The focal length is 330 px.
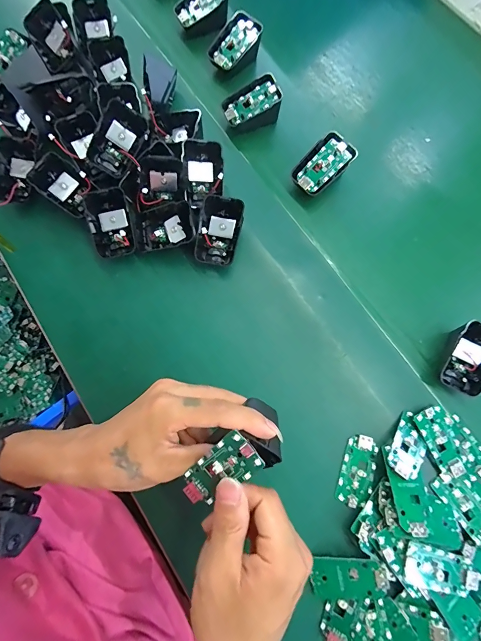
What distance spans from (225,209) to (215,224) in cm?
2.0

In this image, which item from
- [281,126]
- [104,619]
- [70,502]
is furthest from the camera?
[281,126]

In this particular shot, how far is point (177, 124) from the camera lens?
387mm

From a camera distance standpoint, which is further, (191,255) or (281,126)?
(281,126)

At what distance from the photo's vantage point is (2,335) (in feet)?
2.249

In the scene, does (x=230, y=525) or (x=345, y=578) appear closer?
(x=230, y=525)

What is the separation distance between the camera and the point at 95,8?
0.421m

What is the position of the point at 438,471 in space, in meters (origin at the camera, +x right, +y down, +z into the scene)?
(0.187, 0.143, 0.315)

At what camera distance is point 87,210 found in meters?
0.352

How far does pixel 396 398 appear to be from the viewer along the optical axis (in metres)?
0.335

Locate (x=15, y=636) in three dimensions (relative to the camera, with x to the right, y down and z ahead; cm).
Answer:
(-18.0, 25.3, 26.8)

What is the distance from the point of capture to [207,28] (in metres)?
0.457

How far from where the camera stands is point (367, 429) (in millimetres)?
326

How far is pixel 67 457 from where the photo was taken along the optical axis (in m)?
0.247

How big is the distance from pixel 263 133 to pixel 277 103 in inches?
1.76

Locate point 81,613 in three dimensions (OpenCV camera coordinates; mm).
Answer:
(-150, 277, 317)

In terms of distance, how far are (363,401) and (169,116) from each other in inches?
15.17

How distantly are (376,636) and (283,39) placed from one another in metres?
0.936

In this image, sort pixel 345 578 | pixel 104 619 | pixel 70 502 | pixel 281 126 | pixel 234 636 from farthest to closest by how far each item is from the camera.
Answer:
pixel 281 126 > pixel 70 502 > pixel 104 619 > pixel 345 578 > pixel 234 636

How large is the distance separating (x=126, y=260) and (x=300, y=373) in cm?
21.8

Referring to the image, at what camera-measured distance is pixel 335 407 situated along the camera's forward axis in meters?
0.331

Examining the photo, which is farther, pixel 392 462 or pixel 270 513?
pixel 392 462

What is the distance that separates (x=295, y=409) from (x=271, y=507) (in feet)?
0.398
